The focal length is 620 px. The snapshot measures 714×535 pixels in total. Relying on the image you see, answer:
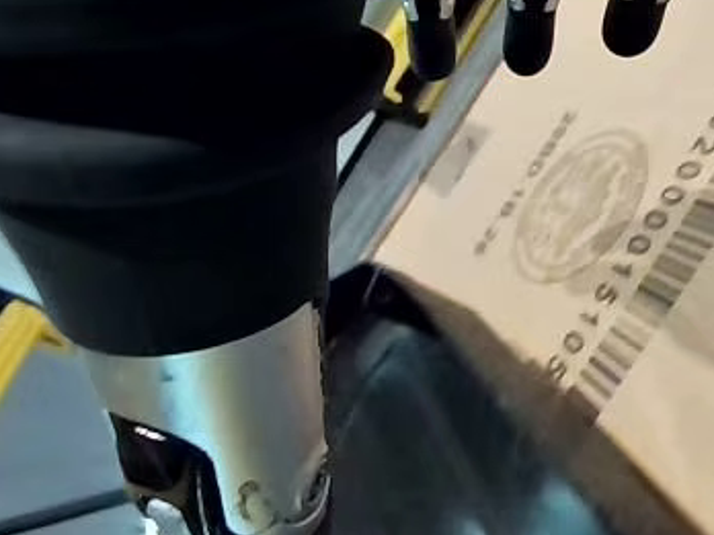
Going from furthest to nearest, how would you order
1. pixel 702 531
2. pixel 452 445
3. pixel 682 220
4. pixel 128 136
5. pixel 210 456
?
pixel 452 445 → pixel 682 220 → pixel 702 531 → pixel 210 456 → pixel 128 136

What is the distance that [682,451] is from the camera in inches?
5.77

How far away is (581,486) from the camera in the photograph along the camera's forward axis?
6.80 inches

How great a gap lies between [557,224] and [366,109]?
19.4cm

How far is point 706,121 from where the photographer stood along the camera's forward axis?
18.9 centimetres

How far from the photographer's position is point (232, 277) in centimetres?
6.5

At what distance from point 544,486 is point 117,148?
0.172 metres

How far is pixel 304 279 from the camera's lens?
0.233 feet

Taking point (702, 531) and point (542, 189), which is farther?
point (542, 189)

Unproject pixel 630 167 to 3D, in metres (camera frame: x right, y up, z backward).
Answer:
(0.100, 0.037, -0.214)

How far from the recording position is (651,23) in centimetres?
13.3

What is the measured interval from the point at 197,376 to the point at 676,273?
0.150 m

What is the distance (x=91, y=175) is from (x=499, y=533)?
0.181 metres

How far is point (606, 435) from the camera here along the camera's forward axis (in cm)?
17.1

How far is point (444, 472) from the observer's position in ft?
0.773

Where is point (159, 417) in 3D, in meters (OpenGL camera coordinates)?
(-0.021, -0.016, -0.074)

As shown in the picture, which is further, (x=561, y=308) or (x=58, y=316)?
(x=561, y=308)

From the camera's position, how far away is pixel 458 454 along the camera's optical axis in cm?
23.3

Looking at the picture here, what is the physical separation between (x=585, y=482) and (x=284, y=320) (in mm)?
134

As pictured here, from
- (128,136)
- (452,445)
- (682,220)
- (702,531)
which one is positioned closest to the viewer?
(128,136)

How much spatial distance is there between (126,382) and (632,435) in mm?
137

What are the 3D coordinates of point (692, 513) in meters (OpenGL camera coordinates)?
(0.076, -0.056, -0.138)
